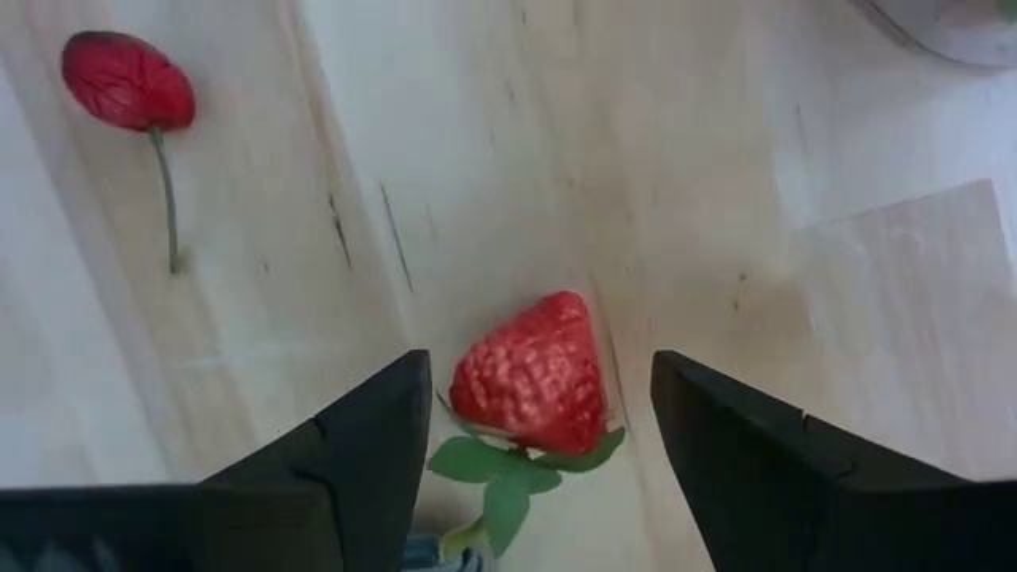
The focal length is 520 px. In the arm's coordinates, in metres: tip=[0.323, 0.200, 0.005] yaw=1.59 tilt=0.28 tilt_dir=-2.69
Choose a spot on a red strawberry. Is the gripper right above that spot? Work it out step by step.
Red strawberry: pixel (528, 383)
Spot straight below the gripper: (556, 370)
Offset right in the image ≈ -0.005 m
Offset up in the image ≈ 0.002 m
Image right, in the arm's axes = (cos(yaw), sin(yaw)) = (cos(1.59), sin(1.59)) = (-0.019, 1.000)
Image up, in the arm's axes = (-sin(yaw), cos(yaw)) = (-1.000, -0.019)
Move = offset right × image right + offset up × image up = -0.005 × (-0.019, 1.000) + 0.002 × (-1.000, -0.019) = (-0.002, -0.005) m
Target = tip + move = (0.323, 0.200) + (-0.002, -0.005) = (0.321, 0.195) m
Length of the move = √((-0.002)² + (-0.005)²) = 0.005 m
Lined up (within 0.02 m)? 0.005 < 0.02, so yes
